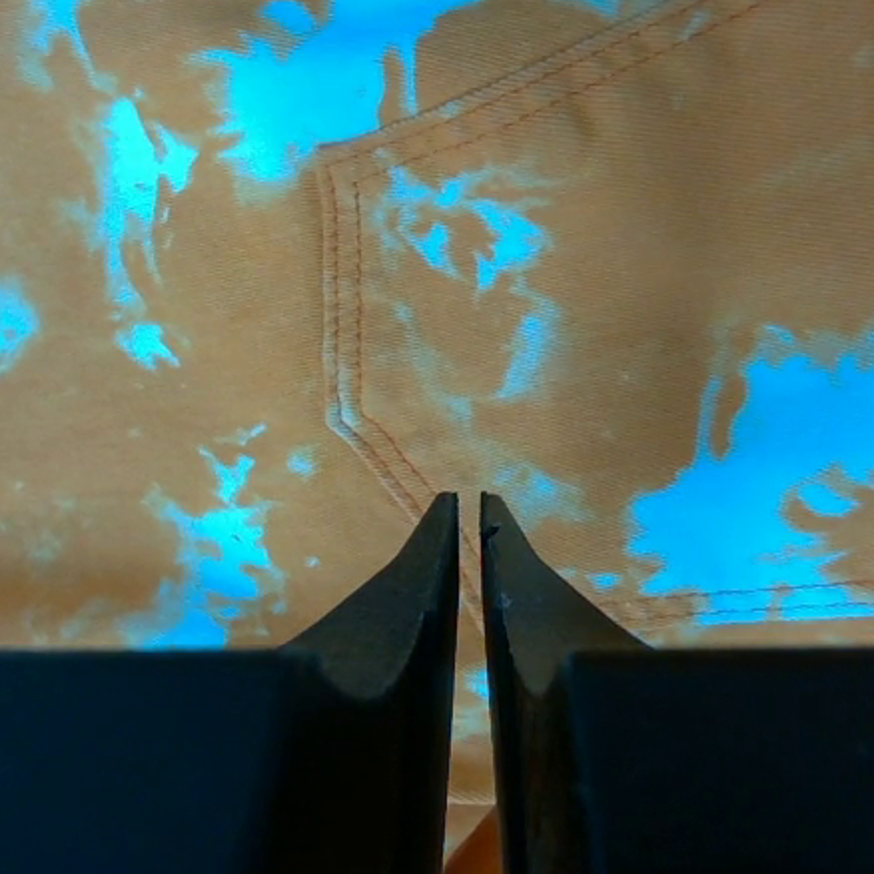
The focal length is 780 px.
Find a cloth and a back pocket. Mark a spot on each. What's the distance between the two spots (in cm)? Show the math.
Cloth: at (685, 240), depth ≈ 16.3 cm
Back pocket: at (685, 290), depth ≈ 16.7 cm
Difference in the image plane ≈ 1.0 cm
Depth difference = 16.7 - 16.3 = 0.4 cm
Straight-line distance = √(difference in the image plane² + depth difference²) = √(1.0² + 0.4²) = 1.1 cm
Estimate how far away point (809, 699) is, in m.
0.032
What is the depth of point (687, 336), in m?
0.169
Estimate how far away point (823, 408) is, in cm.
16.4
